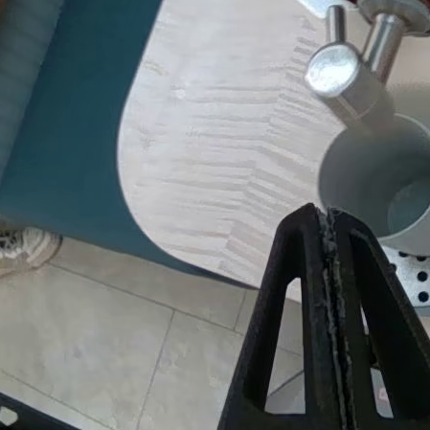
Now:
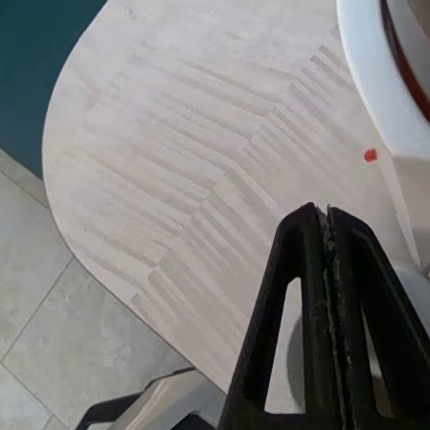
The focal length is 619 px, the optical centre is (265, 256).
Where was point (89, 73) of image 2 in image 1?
[140, 124]
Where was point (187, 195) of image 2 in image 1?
[236, 178]
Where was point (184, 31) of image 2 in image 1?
[199, 68]
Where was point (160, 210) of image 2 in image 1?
[220, 196]
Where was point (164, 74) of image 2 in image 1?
[193, 103]
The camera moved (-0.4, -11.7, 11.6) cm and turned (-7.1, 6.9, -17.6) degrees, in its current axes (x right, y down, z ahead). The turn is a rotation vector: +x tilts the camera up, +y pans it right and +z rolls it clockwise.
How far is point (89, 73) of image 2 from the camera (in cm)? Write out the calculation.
Same point in image 1: (140, 124)
Lens distortion: small
Corrected for the turn = (140, 124) rotated by (7.1, -6.9, 17.6) degrees = (117, -9)
Shift in y = -9 - 73 = -82 px
Pixels from centre = -9 - 256 = -265 px
Depth = (focal length · move down - pixels from centre · move ahead) / shift = (619 · (-11.7) - (-265) · 11.6) / (-82) = (-7242.3 - (-3074)) / (-82) = -4168.3 / (-82) = 50.8 cm
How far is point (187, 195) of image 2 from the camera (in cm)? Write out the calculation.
Same point in image 1: (236, 178)
Lens distortion: small
Corrected for the turn = (236, 178) rotated by (7.1, -6.9, 17.6) degrees = (198, 81)
Shift in y = 81 - 195 = -114 px
Pixels from centre = 81 - 256 = -175 px
Depth = (focal length · move down - pixels from centre · move ahead) / shift = (619 · (-11.7) - (-175) · 11.6) / (-114) = (-7242.3 - (-2030)) / (-114) = -5212.3 / (-114) = 45.7 cm
